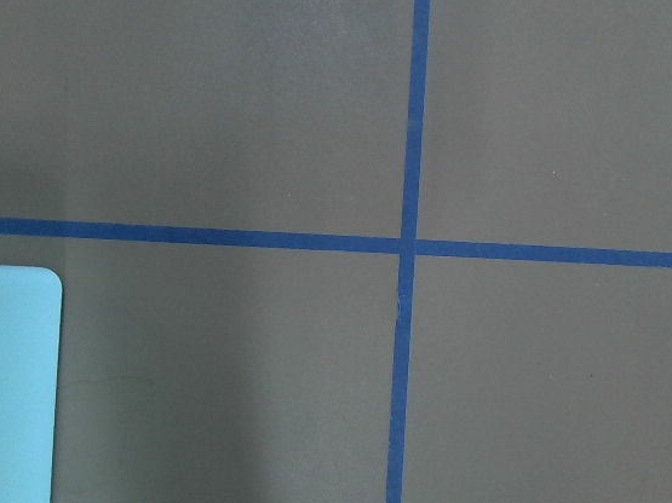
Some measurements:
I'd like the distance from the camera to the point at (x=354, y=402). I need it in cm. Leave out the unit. 36.6
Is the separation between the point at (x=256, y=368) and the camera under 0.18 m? no
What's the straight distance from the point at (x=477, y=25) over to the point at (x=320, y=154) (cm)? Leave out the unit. 13.5
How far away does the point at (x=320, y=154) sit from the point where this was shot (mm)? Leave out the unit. 363
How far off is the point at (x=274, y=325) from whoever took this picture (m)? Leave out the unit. 0.364
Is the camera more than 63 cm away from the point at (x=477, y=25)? no
